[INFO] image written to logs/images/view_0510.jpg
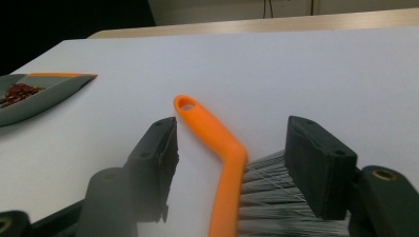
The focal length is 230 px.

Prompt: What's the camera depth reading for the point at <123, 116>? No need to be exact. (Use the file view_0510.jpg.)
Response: 26 cm

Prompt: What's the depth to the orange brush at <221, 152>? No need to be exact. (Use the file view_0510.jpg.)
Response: 18 cm

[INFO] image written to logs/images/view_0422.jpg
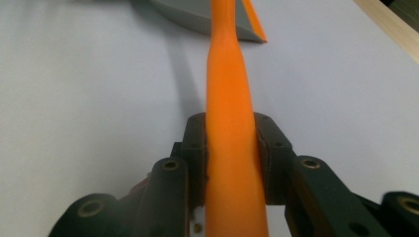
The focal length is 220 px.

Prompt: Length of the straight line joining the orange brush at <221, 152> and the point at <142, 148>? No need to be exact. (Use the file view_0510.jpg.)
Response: 10 cm

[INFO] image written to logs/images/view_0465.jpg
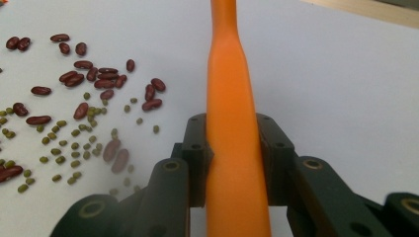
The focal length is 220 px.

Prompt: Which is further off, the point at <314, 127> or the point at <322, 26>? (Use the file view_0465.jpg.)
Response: the point at <322, 26>

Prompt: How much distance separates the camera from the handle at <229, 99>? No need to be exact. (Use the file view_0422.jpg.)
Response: 9 cm

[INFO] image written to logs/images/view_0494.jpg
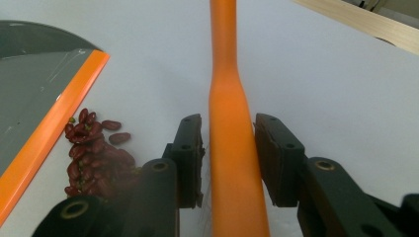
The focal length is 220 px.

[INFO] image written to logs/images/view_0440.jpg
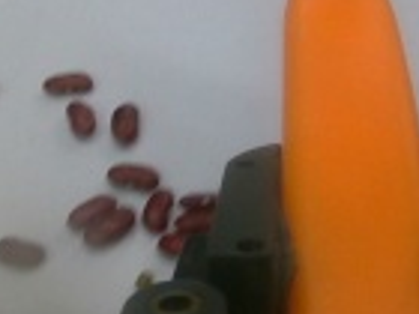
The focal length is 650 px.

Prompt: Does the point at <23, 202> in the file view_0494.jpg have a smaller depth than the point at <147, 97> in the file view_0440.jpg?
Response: yes

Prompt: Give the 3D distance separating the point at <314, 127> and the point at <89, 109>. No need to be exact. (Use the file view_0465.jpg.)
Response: 18 cm

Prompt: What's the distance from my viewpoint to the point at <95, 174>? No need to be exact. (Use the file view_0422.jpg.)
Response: 14 cm

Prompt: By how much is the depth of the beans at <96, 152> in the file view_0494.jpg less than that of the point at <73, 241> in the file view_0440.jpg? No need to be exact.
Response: 4 cm

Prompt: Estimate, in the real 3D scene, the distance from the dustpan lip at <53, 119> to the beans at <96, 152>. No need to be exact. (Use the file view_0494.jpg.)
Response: 6 cm

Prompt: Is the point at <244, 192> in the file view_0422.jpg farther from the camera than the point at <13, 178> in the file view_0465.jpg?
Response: no

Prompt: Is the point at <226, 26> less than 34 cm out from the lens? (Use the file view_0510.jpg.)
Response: no

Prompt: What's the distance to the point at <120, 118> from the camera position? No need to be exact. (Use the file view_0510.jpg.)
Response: 26 cm

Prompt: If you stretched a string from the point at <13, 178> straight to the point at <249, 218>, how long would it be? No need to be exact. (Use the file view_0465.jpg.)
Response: 16 cm

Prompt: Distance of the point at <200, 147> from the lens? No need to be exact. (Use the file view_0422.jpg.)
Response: 8 cm

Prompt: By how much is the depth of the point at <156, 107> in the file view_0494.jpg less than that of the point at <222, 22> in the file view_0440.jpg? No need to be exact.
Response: 6 cm

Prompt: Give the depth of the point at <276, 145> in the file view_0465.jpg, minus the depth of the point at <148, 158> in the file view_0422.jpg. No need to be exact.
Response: -8 cm

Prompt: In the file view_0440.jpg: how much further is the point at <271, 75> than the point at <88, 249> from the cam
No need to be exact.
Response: 4 cm

